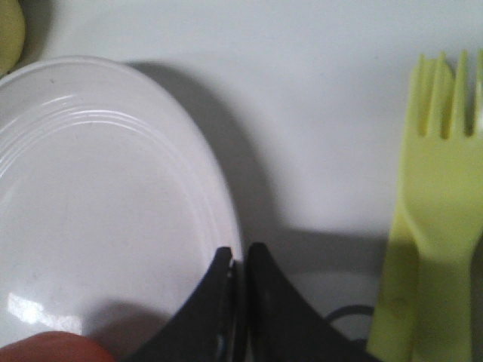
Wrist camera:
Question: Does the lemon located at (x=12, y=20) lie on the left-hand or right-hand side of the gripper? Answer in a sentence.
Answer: In this image, the lemon located at (x=12, y=20) sits on the gripper's left.

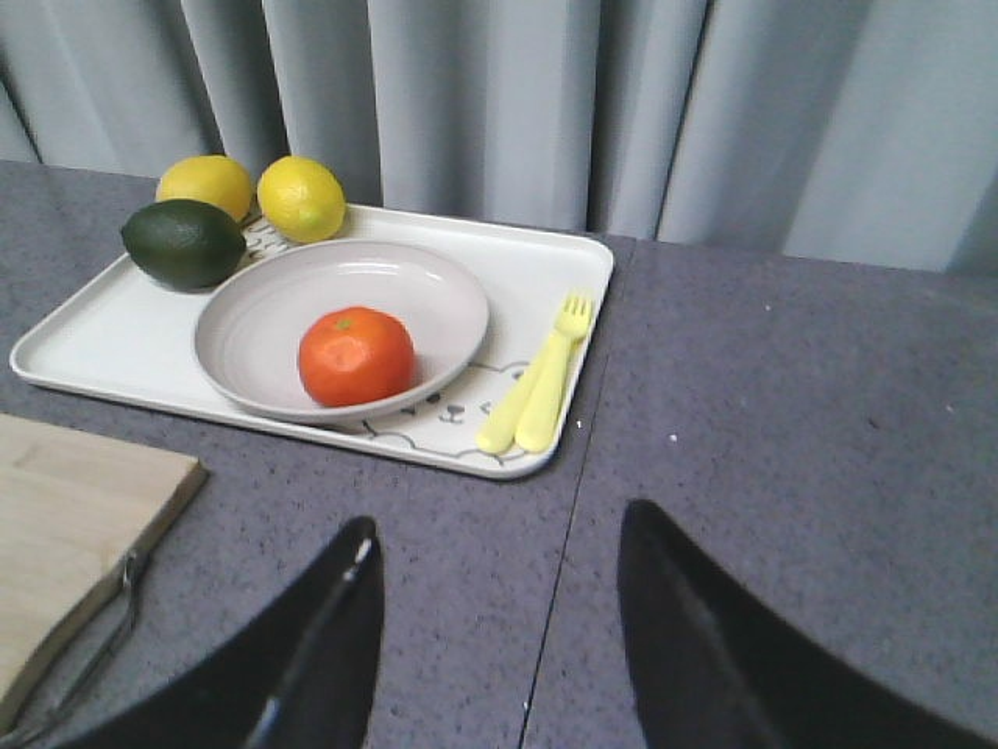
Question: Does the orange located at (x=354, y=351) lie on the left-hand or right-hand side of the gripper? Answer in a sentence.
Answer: In this image, the orange located at (x=354, y=351) sits on the gripper's left.

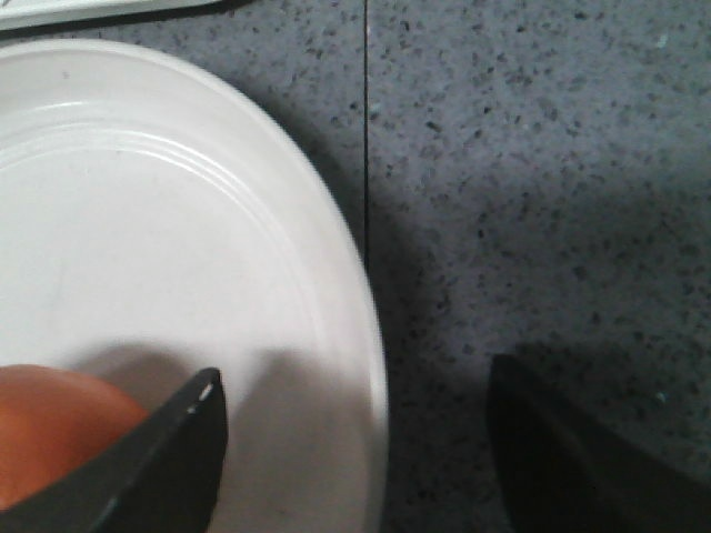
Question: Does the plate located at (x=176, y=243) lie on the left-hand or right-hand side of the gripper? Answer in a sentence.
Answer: In this image, the plate located at (x=176, y=243) sits on the gripper's left.

